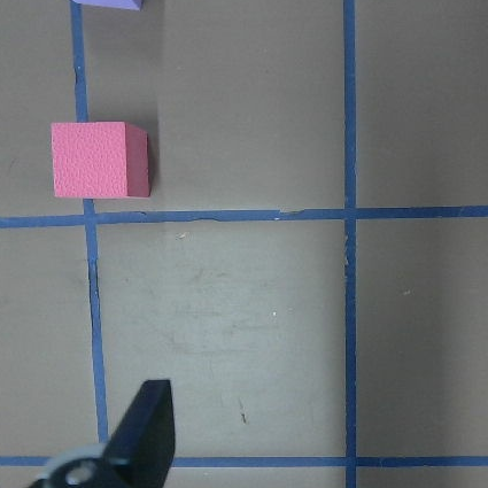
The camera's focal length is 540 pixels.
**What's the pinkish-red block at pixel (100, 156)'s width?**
3.0 inches.

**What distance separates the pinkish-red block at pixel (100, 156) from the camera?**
17.0 inches.

